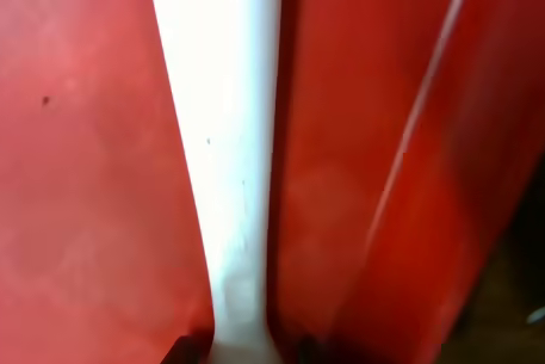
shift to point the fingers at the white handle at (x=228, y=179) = Left by 3 mm / up by 47 mm
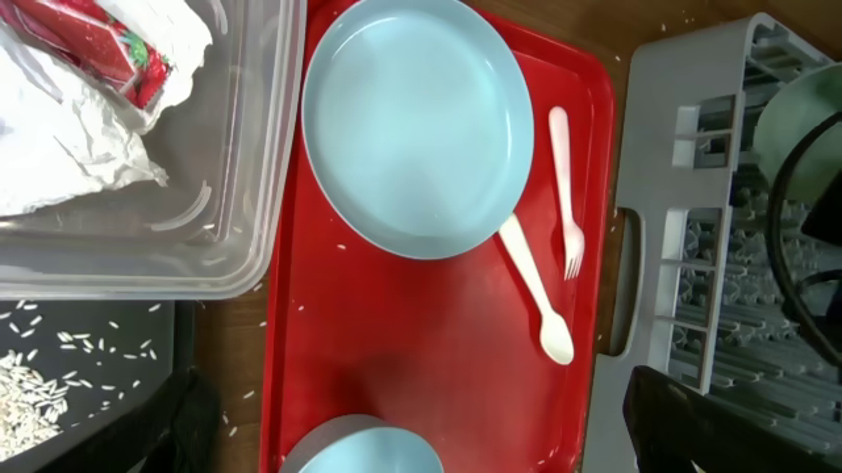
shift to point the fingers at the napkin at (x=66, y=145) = Left by 159 mm / up by 26 mm
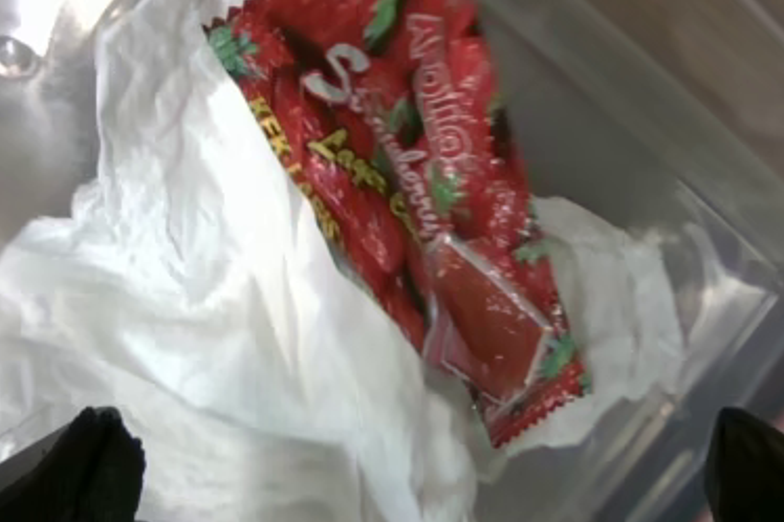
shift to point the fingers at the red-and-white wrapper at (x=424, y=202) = Right by 1 mm / up by 9 mm
